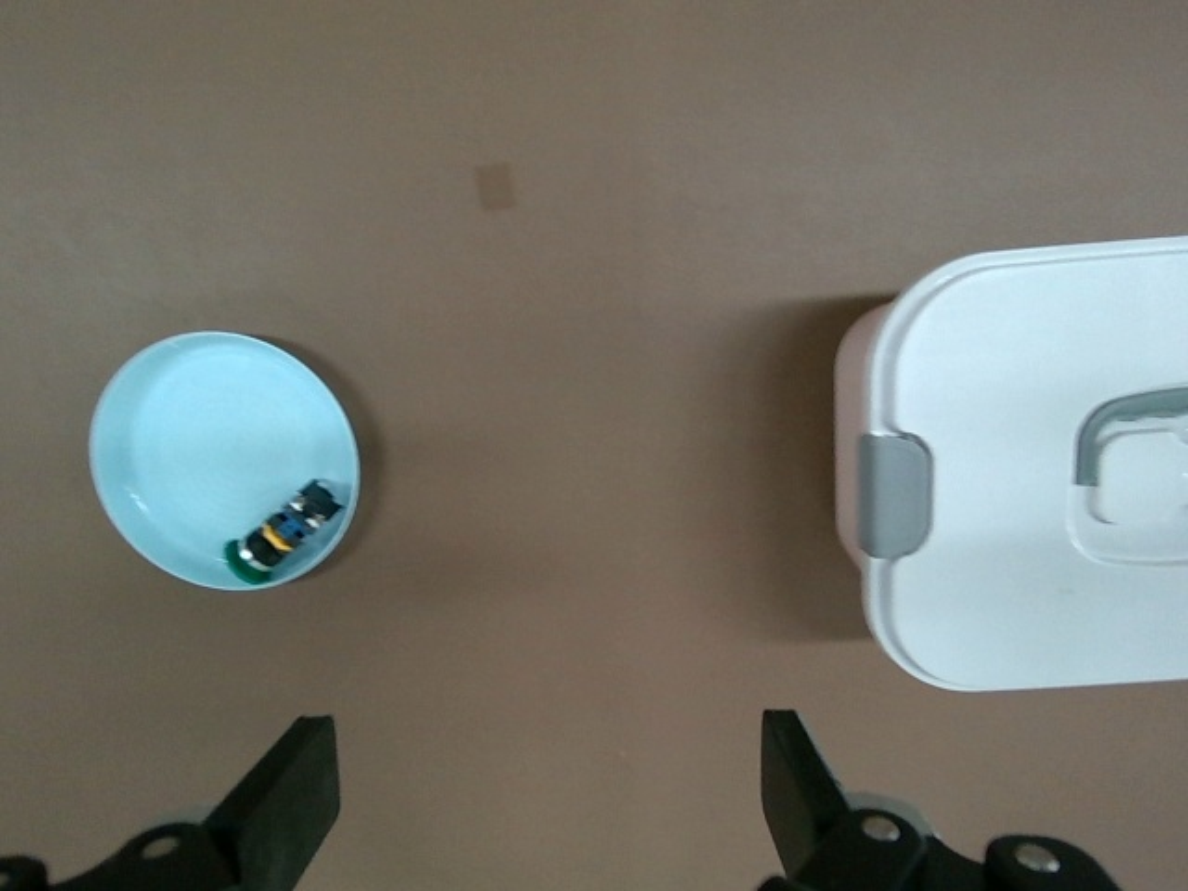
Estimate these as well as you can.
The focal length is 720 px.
Q: Would a 0.4 m slot accommodate the light blue plate widthwise?
A: yes
Q: Could you estimate how far the light blue plate is from the camera? Round it.
A: roughly 0.52 m
